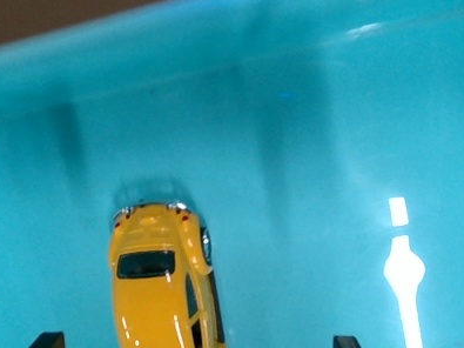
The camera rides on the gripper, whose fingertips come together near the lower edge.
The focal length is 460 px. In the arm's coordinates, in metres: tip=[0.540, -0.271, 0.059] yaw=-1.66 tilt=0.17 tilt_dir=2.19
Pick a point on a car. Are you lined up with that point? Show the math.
Car: pixel (168, 306)
Where the gripper would land: (227, 271)
Gap right in the picture ≈ -0.020 m
Gap up in the picture ≈ -0.001 m
Picture right, in the arm's axes = (cos(yaw), sin(yaw)) = (cos(-1.66), sin(-1.66)) = (-0.089, -0.996)
Picture up, in the arm's axes = (-sin(yaw), cos(yaw)) = (0.996, -0.089)
Move = gap right * picture right + gap up * picture up = -0.020 * (-0.089, -0.996) + (-0.001) * (0.996, -0.089) = (0.001, 0.020) m
New position = tip + move = (0.540, -0.271) + (0.001, 0.020) = (0.541, -0.251) m
Distance to move = sqrt(0.001^2 + 0.020^2) = 0.02002 m
Lined up (within 0.02 m)? 0.02002 >= 0.02, so no
